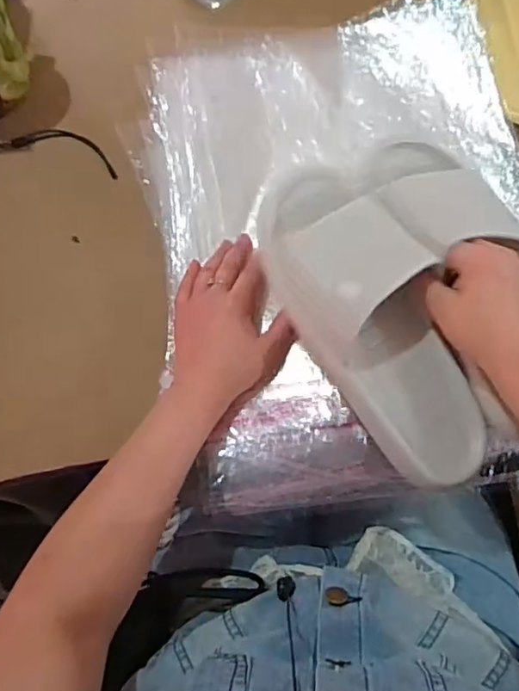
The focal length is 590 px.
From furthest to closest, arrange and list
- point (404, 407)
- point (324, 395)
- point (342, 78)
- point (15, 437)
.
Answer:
1. point (342, 78)
2. point (15, 437)
3. point (324, 395)
4. point (404, 407)

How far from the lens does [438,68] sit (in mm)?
595

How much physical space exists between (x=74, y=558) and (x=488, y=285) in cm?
36.1

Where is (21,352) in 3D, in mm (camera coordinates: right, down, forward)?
(-228, 7, 567)

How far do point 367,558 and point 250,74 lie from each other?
1.574 ft

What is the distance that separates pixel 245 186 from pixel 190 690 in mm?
441

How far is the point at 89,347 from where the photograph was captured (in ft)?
2.028

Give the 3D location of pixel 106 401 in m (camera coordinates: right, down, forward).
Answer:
(-0.164, 0.061, 0.630)

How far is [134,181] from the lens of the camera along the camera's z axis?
24.63 inches

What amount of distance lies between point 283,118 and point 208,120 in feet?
0.250

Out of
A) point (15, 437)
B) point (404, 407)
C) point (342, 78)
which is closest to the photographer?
point (404, 407)

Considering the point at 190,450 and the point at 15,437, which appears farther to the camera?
the point at 15,437

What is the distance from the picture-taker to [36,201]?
58.1cm

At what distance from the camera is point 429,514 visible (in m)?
0.565

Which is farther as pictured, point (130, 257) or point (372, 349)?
point (130, 257)

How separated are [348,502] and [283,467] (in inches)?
2.58

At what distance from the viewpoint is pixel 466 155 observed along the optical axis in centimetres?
57.2

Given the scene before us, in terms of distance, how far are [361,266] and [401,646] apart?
0.898 ft

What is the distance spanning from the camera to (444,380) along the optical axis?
46.1 centimetres

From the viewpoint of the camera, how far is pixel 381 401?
45.3 cm

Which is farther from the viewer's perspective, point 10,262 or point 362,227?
point 10,262

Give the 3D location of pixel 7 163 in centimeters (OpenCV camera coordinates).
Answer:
(-25.8, -18.5, 61.9)

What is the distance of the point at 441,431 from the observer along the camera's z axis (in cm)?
45.6
